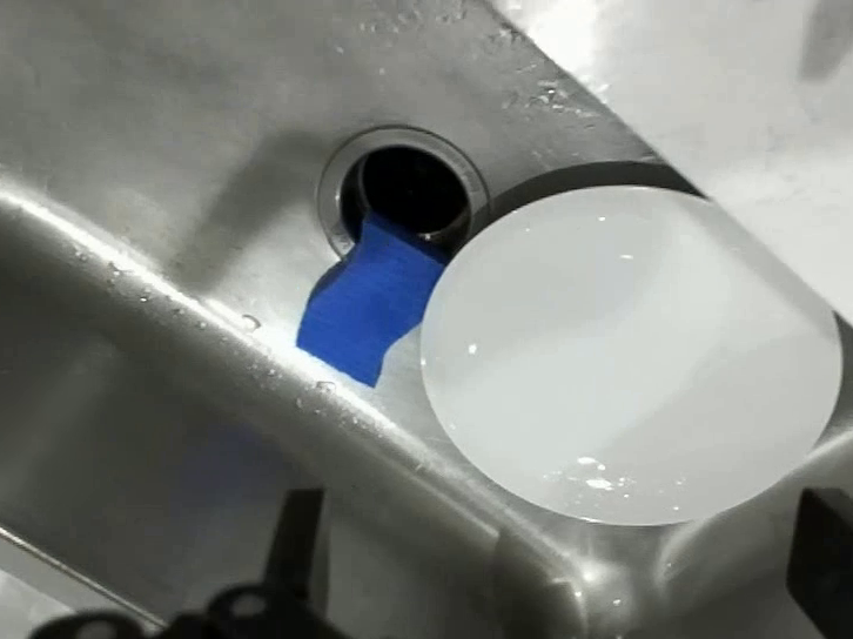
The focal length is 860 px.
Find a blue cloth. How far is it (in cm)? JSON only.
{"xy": [365, 309], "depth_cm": 60.0}
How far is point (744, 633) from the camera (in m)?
0.59
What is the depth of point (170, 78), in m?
0.55
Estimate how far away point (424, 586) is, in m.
0.66
